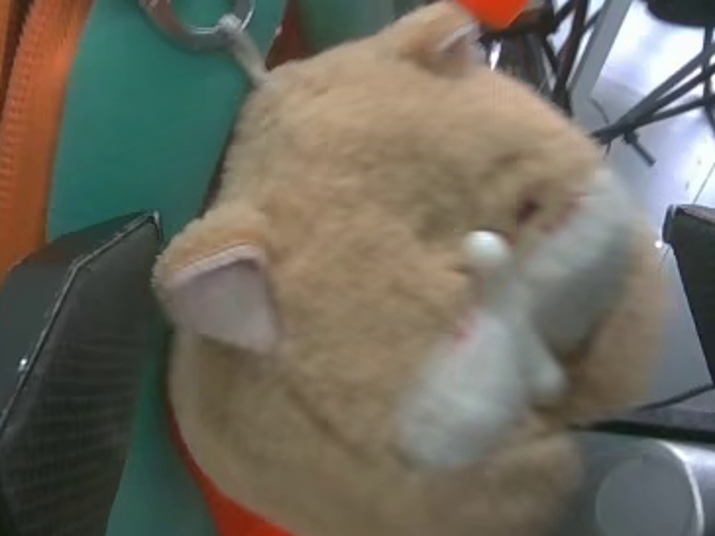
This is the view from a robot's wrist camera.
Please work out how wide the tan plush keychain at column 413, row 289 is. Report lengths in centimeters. Probably around 6.1 centimeters.
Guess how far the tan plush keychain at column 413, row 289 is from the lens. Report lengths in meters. 0.097 meters from the camera.
